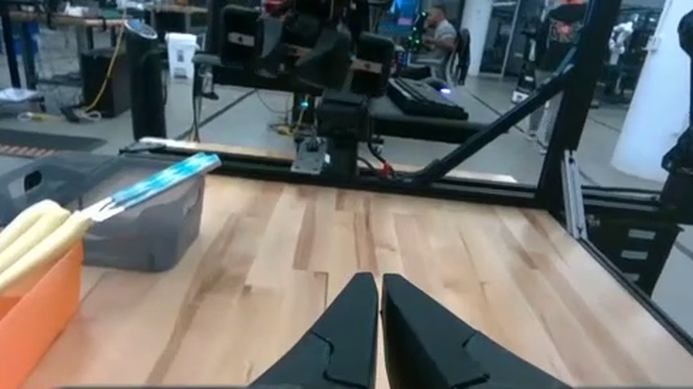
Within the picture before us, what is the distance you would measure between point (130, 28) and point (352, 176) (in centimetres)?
164.4

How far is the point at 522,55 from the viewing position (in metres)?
4.553

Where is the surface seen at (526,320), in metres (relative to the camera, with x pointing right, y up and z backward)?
(0.188, -0.131, -0.474)

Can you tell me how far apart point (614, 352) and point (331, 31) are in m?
0.422

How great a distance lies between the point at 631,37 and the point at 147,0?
497.8 centimetres

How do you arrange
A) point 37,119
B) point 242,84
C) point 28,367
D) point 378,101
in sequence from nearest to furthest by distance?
point 28,367 → point 242,84 → point 378,101 → point 37,119

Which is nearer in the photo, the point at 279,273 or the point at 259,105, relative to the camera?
the point at 279,273

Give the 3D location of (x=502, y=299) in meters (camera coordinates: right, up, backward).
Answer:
(0.174, -0.117, -0.509)

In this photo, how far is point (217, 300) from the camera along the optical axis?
44.6 centimetres

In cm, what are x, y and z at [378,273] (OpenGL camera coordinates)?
(3.7, -9.2, -52.9)

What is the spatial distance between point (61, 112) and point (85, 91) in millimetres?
308

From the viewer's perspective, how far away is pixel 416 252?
0.591 metres

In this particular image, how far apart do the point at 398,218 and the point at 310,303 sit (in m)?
0.269

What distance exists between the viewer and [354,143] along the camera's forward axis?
77.6 cm

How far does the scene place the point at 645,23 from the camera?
4622 millimetres

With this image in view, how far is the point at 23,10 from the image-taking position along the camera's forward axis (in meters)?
4.068

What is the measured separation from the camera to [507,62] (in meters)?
4.735

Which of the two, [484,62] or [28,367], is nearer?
[28,367]

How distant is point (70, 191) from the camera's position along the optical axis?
0.572 m

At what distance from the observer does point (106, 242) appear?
46.5 centimetres

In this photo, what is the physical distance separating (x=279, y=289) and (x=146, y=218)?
155 mm

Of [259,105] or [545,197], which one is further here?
[259,105]

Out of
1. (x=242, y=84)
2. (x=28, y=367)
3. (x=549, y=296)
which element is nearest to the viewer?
(x=28, y=367)
